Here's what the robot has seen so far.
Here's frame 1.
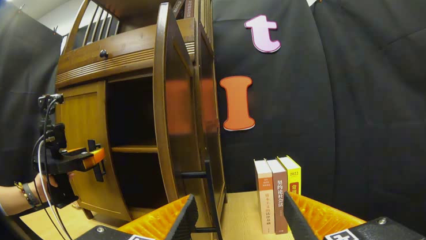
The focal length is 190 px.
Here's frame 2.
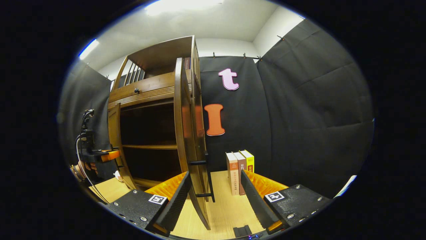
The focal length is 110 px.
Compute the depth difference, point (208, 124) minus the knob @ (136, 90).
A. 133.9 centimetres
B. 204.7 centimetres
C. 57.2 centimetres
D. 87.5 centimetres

C

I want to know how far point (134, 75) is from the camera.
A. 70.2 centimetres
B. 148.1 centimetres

A

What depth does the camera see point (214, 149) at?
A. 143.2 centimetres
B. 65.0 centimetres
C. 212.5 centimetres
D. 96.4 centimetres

D

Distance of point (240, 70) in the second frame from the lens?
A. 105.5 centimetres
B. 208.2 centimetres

A

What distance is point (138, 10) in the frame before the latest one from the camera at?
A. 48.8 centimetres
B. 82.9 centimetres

B

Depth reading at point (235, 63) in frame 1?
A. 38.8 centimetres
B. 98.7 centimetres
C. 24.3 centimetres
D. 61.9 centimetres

B

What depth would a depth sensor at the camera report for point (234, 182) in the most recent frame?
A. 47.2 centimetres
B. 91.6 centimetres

A

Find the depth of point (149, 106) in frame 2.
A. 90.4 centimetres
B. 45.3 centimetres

B

